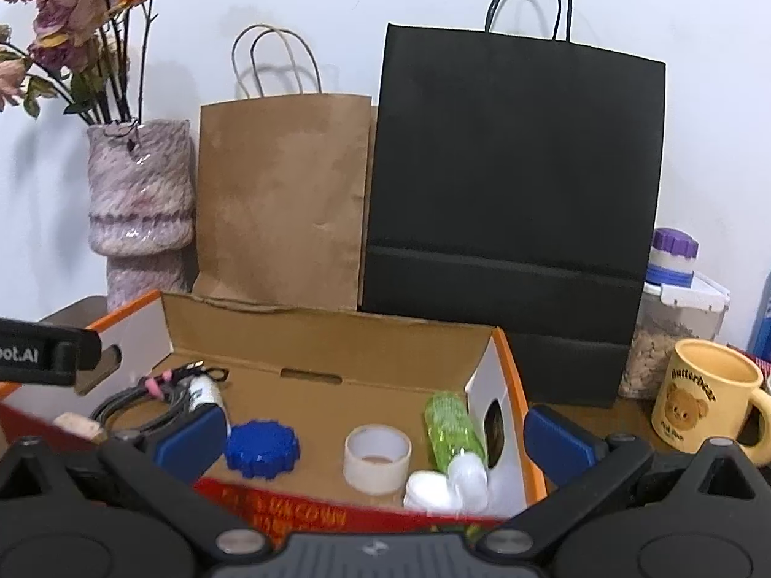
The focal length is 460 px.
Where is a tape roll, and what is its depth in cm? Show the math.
Position in the image: (377, 457)
Edges: (344, 454), (409, 465)
Size in pixels = sqrt((409 - 344)**2 + (465 - 454)**2) = 66 px
True size ~ 4.3 cm
Distance = focal length * true size / size in pixels = 460 * 4.3 / 66 = 30.0 cm
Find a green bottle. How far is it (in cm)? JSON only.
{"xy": [453, 431], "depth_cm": 29.6}
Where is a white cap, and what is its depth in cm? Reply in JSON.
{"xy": [428, 489], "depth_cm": 25.6}
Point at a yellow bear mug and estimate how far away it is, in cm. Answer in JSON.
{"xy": [708, 397], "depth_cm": 30.0}
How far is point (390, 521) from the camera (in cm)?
18.2
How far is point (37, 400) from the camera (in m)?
0.252
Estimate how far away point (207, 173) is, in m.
0.483
